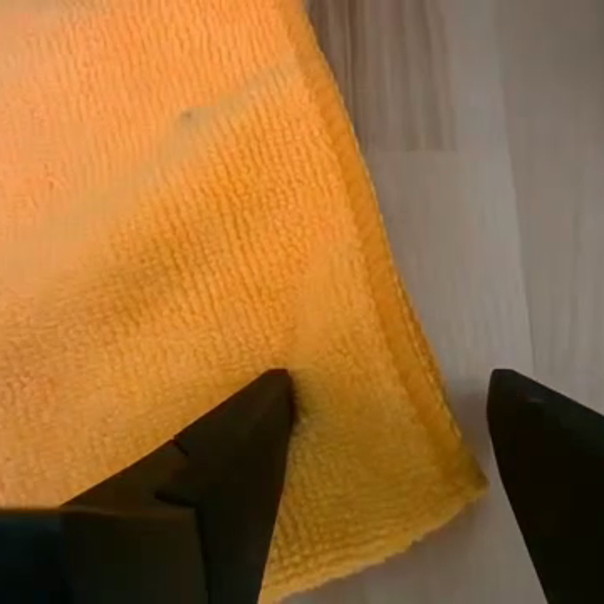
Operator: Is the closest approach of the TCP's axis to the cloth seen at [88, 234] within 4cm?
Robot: No
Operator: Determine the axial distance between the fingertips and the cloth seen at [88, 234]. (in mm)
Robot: 11
